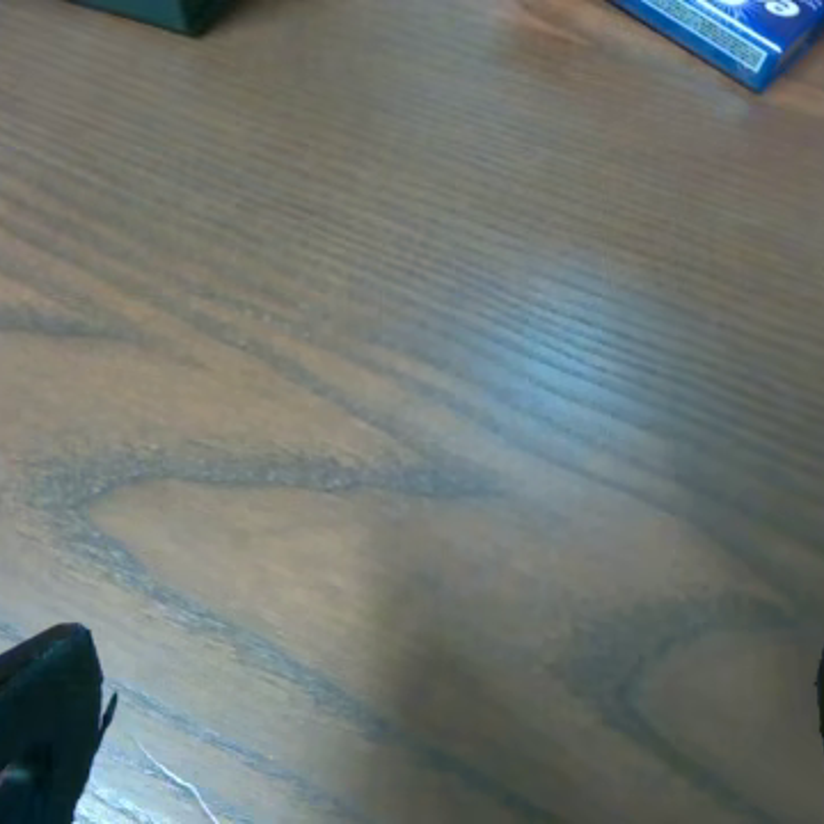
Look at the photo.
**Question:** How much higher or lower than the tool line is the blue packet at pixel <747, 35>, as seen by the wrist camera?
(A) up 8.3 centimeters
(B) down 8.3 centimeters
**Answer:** A

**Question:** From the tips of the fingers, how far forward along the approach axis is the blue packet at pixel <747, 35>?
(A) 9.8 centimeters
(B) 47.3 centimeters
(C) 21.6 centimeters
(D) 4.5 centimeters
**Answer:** C

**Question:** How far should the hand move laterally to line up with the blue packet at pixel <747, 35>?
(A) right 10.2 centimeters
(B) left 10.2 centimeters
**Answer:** A

